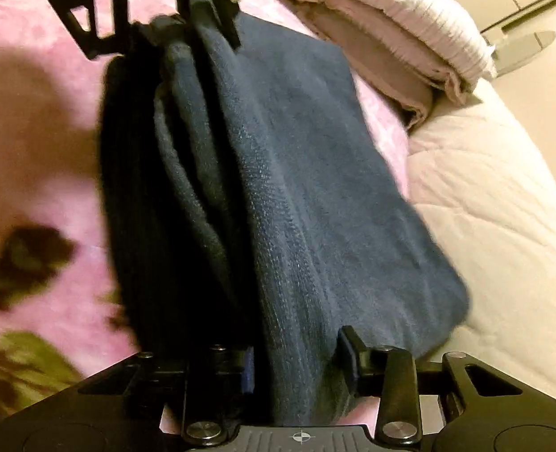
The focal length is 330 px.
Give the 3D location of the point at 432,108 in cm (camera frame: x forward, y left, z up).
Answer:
(74.3, -38.7, 30.5)

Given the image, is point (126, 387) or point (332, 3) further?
point (332, 3)

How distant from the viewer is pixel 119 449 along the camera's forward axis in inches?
1.76

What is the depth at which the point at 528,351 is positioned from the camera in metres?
0.26

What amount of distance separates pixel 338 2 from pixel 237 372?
809 mm

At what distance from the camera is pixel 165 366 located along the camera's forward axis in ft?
0.27

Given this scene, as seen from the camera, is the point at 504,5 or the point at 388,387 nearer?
the point at 388,387

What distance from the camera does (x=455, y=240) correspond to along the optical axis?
1.367 ft

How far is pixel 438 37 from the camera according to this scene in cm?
60.5

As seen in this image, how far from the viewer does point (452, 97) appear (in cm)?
68.7

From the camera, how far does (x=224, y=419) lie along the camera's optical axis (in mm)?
60

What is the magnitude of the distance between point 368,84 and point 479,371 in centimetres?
81.5

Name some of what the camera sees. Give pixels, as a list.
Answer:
- white quilted comforter [502, 222]

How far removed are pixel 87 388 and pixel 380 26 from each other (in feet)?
2.70

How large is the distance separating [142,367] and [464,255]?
0.42m

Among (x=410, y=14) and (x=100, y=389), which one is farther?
(x=410, y=14)

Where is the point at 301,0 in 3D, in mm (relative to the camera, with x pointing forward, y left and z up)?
(669, -50, 546)

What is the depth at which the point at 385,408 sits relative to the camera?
0.06 m
